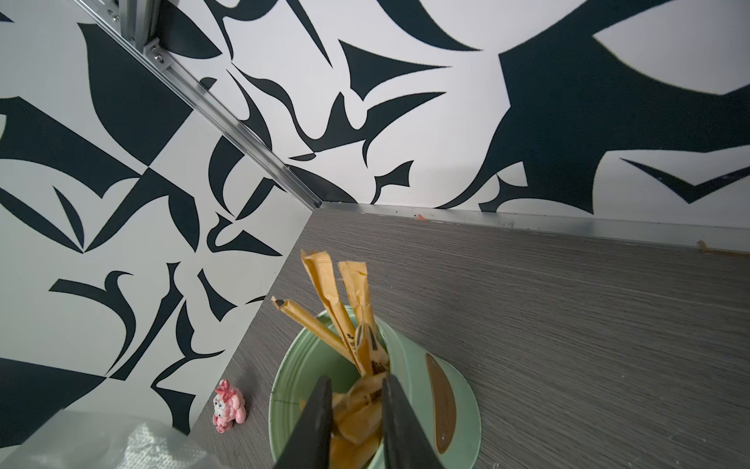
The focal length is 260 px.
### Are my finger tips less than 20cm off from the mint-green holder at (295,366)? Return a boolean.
true

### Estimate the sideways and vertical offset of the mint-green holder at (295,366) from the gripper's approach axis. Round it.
The alignment correction needed for the mint-green holder at (295,366) in the end effector's frame is 5cm left and 10cm down.

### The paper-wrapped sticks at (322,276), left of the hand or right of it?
The lateral correction needed for the paper-wrapped sticks at (322,276) is to the left.

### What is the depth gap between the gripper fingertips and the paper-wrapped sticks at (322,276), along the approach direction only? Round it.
The axial distance from the jaws to the paper-wrapped sticks at (322,276) is 6cm.

